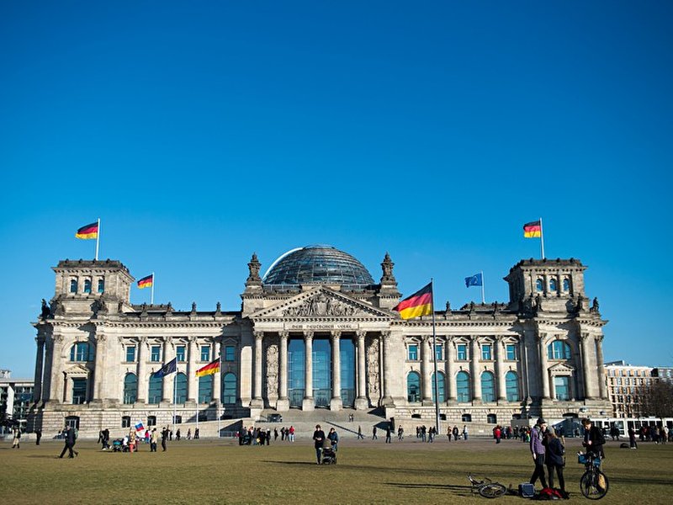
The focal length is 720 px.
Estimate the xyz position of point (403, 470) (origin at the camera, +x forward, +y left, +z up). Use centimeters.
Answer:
(3105, -289, -944)

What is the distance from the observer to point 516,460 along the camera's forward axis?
37344 millimetres

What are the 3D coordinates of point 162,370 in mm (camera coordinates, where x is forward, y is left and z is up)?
(77500, 18760, -12764)

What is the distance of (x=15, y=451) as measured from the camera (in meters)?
49.5

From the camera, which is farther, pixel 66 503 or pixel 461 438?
pixel 461 438

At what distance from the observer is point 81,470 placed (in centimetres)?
3169

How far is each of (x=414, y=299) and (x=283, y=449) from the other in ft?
67.4

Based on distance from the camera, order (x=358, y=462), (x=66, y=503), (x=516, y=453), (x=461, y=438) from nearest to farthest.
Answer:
(x=66, y=503), (x=358, y=462), (x=516, y=453), (x=461, y=438)

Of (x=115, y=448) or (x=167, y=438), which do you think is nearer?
(x=115, y=448)

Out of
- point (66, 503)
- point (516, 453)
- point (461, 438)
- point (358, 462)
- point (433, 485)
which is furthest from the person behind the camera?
point (461, 438)

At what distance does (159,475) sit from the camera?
29141 millimetres

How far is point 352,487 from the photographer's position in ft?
79.8

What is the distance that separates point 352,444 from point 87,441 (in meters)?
28.7

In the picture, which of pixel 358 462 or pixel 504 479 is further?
pixel 358 462

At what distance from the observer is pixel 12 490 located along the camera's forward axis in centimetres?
2386

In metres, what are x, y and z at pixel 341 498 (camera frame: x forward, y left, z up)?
(21.41, -0.14, -7.34)

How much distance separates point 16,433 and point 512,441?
1659 inches

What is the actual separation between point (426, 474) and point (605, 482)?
30.8 ft

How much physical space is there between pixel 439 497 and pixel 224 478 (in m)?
9.70

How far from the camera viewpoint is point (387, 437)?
66.6m

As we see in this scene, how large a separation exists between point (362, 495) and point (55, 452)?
110ft

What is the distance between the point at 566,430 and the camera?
79125mm

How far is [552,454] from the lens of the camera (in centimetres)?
2170
